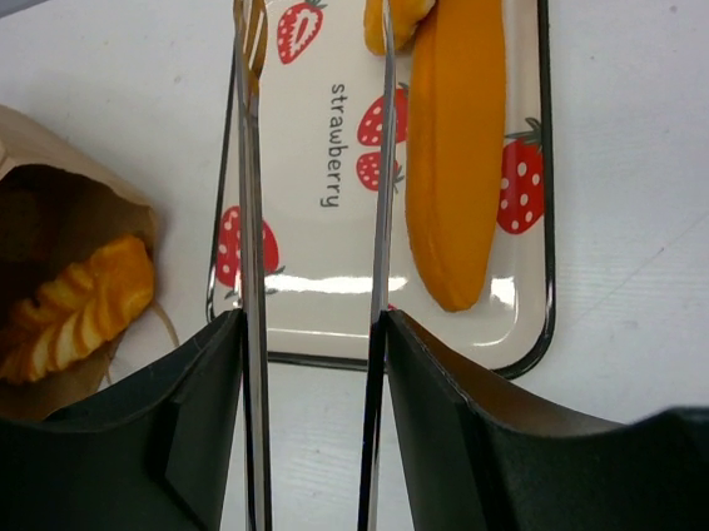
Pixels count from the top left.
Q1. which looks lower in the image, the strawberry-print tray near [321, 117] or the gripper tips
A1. the gripper tips

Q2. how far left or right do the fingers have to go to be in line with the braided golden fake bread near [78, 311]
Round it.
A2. 0.22 metres to the left

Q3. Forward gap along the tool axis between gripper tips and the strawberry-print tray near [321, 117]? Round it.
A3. 0.27 metres

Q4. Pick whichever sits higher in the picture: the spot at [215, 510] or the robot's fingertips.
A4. the robot's fingertips

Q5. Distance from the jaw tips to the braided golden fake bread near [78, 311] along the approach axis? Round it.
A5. 0.16 metres

